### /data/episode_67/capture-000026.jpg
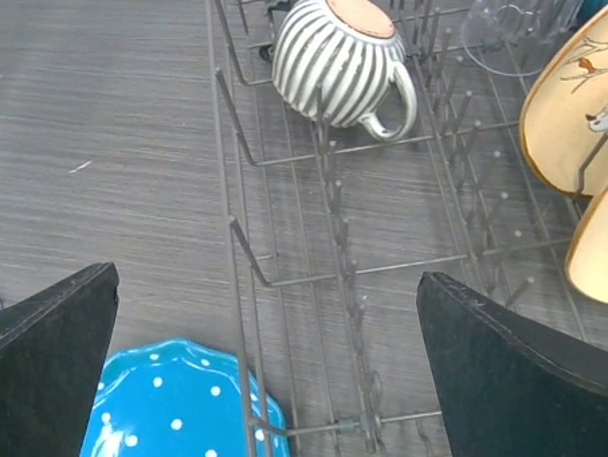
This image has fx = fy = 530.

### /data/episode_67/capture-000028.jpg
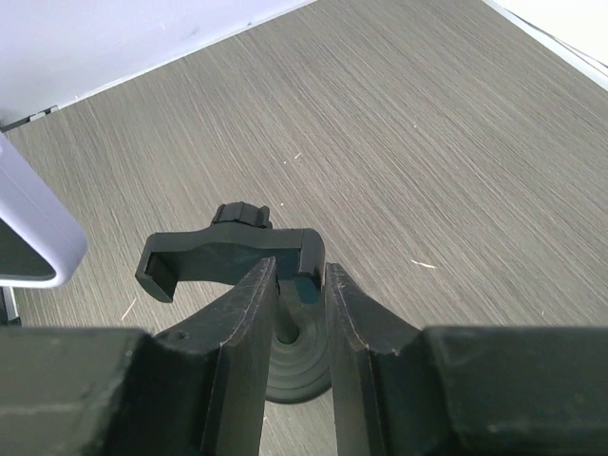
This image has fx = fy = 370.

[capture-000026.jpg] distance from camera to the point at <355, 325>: 42.7 cm
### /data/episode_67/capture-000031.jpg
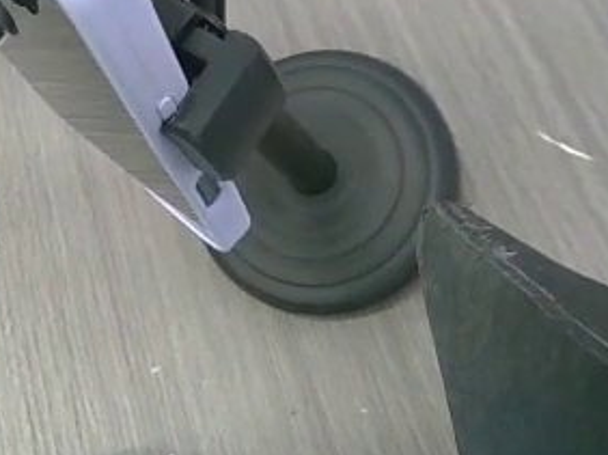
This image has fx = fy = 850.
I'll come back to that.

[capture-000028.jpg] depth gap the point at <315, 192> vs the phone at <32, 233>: 33.3 cm
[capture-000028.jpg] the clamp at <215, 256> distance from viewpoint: 15.7 cm
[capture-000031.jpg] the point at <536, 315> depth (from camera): 10.0 cm
